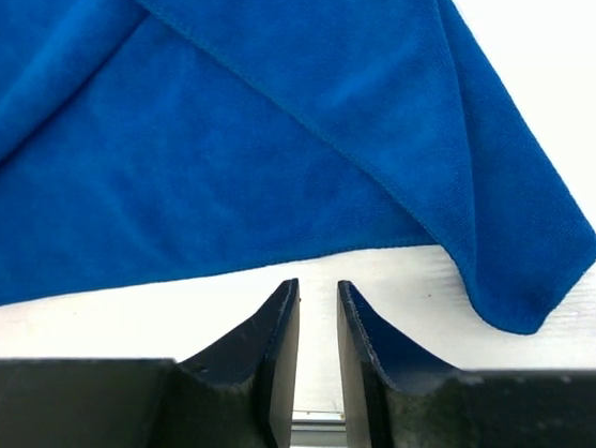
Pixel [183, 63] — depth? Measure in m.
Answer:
0.220 m
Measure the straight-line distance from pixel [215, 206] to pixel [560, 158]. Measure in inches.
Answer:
6.5 in
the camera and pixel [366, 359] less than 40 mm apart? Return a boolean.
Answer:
False
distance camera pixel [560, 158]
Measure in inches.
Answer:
7.1 in
